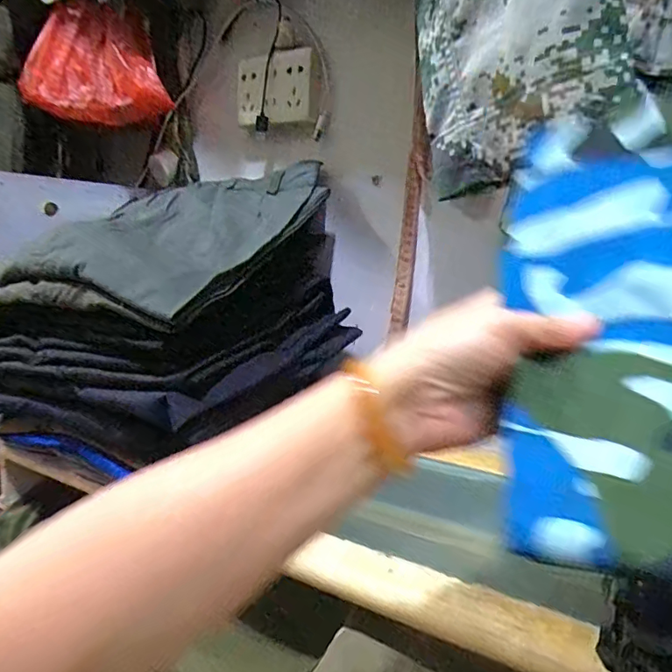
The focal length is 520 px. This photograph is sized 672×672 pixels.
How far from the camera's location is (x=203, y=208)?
0.583m

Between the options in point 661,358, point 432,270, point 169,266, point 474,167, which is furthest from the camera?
point 432,270

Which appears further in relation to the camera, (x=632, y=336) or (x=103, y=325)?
(x=103, y=325)

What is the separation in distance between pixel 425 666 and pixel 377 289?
0.388 m

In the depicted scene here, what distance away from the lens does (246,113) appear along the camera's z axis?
2.186 feet

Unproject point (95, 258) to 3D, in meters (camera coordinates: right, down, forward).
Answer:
(-0.231, -0.075, 0.498)

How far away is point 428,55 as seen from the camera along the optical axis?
470 millimetres

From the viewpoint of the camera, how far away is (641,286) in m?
0.255

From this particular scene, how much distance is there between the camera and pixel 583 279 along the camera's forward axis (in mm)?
272

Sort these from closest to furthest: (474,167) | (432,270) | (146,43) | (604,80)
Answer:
(604,80) < (474,167) < (432,270) < (146,43)

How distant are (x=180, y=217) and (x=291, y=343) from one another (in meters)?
0.187

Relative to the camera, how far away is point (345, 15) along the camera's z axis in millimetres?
605

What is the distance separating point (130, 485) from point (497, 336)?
183 mm

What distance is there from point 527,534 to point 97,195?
2.457ft

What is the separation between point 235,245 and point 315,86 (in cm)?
26.0

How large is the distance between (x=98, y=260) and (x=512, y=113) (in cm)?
39.2

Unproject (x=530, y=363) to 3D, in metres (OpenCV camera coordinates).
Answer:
(0.093, 0.013, 0.249)

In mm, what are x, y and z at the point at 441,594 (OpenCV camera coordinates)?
(75, 184, 373)

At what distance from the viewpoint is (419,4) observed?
0.485 metres

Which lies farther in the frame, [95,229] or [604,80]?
[95,229]

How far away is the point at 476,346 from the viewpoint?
0.804 ft

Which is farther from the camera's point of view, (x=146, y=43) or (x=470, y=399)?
(x=146, y=43)

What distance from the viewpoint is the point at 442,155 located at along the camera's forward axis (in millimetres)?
468
